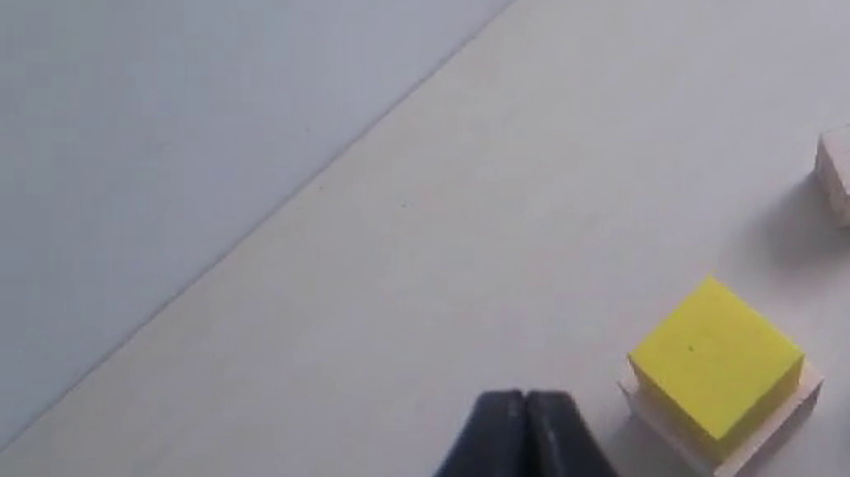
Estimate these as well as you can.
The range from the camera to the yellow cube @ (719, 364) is 0.39 meters.
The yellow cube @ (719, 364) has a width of 0.07 meters.
